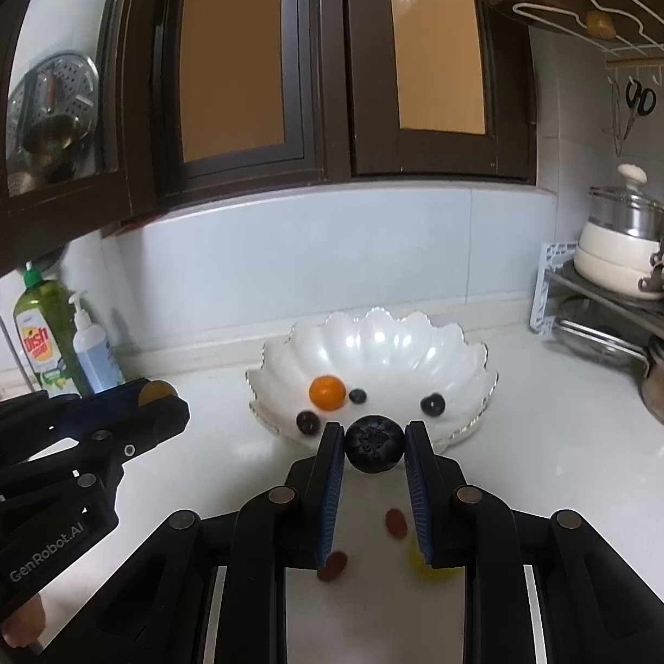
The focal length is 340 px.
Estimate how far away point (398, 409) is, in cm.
39.9
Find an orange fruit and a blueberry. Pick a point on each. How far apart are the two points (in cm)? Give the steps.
Orange fruit: at (327, 392), depth ≈ 38.9 cm
Blueberry: at (373, 443), depth ≈ 11.5 cm
Offset in the image plane ≈ 5.9 cm
Depth offset = 38.9 − 11.5 = 27.4 cm
Distance = √(offset in the image plane² + depth offset²) = √(5.9² + 27.4²) = 28.0 cm
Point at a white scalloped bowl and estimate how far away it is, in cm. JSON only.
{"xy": [369, 343], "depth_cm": 48.9}
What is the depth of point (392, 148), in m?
0.48
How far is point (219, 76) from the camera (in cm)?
41.6
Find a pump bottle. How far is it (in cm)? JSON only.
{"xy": [92, 348], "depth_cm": 36.0}
